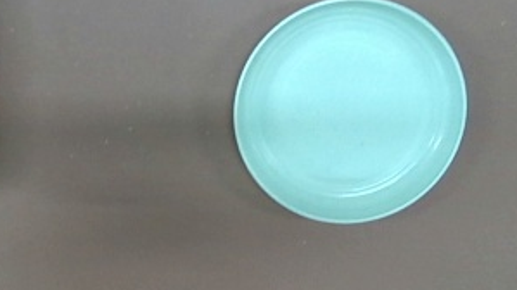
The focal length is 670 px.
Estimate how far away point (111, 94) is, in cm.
59.7
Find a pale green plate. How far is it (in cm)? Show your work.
Pixel: (353, 90)
Edges: (236, 109), (465, 109)
Size in pixels = 465 - 236 = 229 px
Real size ≈ 19.8 cm
Depth = focal length · real size / size in pixels = 670 · 19.8 / 229 = 57.9 cm
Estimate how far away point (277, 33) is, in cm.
56.8
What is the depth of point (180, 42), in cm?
58.7
